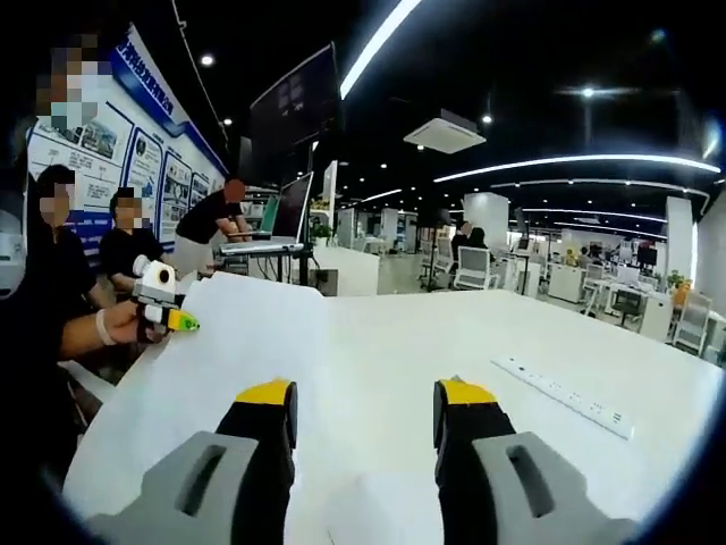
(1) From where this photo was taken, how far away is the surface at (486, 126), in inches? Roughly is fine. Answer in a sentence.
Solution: The depth of the surface at (486, 126) is 101in.
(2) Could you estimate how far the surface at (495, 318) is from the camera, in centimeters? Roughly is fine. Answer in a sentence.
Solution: The estimated depth of the surface at (495, 318) from the camera is 57cm.
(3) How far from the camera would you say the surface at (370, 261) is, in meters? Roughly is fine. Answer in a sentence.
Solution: The distance from the camera to the surface at (370, 261) is 2.18m.
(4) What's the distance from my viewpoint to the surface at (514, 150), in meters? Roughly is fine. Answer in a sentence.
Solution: The camera is separated from the surface at (514, 150) by 3.11m.
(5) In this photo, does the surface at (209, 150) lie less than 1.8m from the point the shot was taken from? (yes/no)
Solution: No
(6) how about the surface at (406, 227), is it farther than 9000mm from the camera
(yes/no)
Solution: No
